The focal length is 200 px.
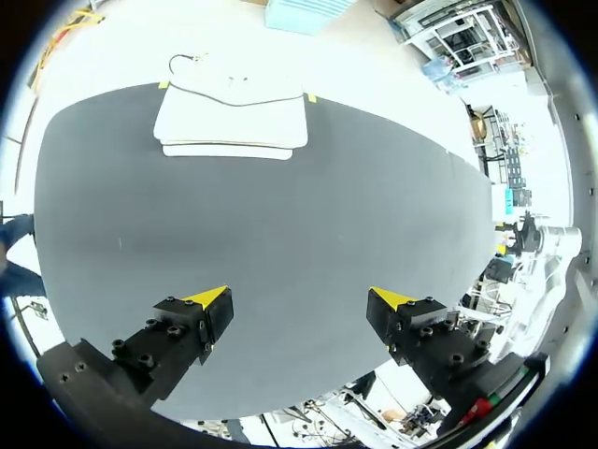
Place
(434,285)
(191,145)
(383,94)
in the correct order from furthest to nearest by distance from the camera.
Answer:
(383,94) → (434,285) → (191,145)

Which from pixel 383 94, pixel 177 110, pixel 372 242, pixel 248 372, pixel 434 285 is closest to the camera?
pixel 177 110

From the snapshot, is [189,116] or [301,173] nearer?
[189,116]

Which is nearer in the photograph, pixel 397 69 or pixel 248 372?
pixel 248 372

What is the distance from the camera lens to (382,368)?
0.923 m

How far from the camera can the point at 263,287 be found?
303 mm

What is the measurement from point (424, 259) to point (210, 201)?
567 mm

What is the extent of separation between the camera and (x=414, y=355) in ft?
0.179

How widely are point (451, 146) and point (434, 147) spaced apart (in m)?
2.696

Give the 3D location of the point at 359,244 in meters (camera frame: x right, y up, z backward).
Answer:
(0.120, -0.044, -0.379)

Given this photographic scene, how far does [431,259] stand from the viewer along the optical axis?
513mm

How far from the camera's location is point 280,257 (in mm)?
313

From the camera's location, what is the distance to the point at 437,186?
0.517 metres

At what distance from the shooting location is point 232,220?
0.917 ft

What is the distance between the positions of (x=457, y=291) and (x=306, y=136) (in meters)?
0.958

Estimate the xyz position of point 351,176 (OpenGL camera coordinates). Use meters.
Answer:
(0.102, 0.089, -0.365)

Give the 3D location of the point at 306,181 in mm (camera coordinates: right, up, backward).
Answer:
(12, 69, -326)

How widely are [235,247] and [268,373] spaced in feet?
0.886

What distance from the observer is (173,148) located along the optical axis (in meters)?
0.231

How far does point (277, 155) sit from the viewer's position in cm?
30.0

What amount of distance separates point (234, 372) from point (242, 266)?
221 millimetres

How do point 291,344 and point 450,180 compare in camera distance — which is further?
point 450,180

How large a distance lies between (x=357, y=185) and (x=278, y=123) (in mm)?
204
